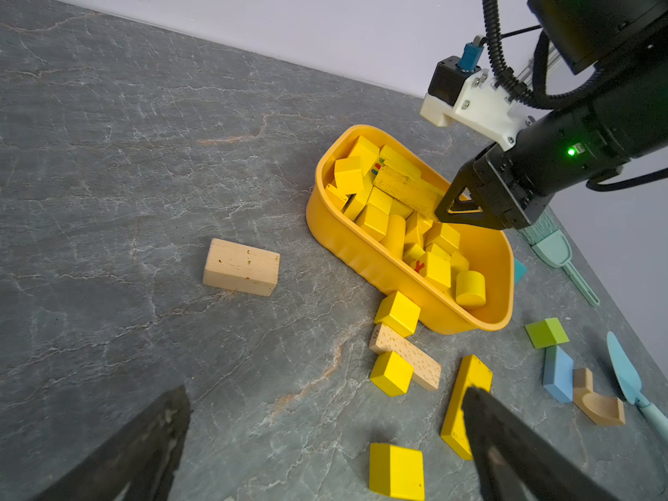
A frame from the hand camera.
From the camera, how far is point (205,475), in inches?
around 7.3 inches
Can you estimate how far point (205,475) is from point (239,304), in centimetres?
around 11.5 centimetres
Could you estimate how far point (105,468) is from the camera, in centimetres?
around 6.1 centimetres
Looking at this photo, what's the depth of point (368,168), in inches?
around 13.6 inches
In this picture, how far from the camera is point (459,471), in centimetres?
around 27.0 centimetres
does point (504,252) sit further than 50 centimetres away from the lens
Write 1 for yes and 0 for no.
0
